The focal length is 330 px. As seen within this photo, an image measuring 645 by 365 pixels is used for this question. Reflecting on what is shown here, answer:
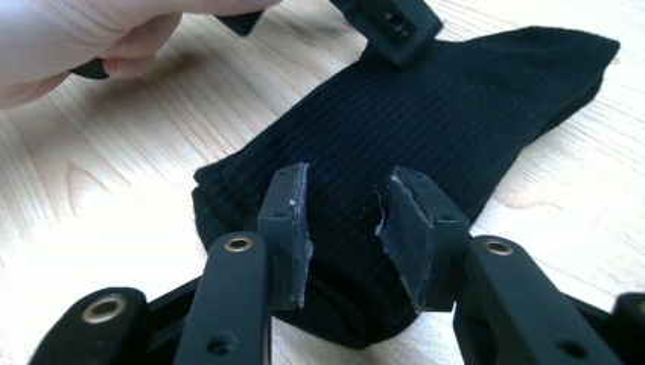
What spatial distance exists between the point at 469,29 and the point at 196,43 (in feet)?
0.49

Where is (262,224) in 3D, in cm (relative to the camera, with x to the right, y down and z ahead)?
(-1.3, 0.9, 7.0)

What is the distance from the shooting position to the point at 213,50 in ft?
0.59

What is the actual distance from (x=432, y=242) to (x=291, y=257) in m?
0.03

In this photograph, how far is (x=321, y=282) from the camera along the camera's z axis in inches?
3.60

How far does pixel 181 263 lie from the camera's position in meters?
0.12

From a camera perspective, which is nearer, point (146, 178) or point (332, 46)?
point (146, 178)

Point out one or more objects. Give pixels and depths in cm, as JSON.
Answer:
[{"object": "sock", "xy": [457, 98], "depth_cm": 11.9}]

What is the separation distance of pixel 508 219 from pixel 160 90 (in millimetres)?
168

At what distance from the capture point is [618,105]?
0.15 metres

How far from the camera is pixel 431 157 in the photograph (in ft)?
0.35

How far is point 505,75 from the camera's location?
0.12 meters

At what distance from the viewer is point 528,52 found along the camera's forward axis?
11.8 cm

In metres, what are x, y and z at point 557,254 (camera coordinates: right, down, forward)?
(0.082, 0.025, 0.114)

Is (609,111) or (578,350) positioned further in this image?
(609,111)

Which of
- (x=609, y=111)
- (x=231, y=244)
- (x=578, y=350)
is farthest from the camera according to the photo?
(x=609, y=111)

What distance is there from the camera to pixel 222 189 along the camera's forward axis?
10.4 centimetres

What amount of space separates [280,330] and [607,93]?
6.93 inches
